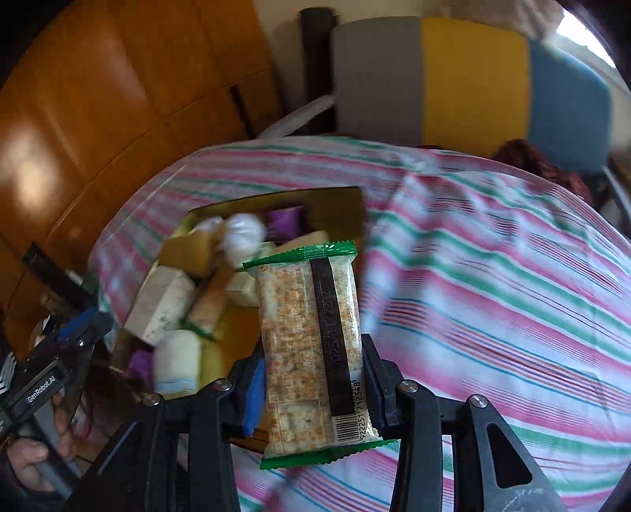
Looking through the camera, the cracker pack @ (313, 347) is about ten centimetres away.
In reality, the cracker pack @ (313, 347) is four centimetres wide.
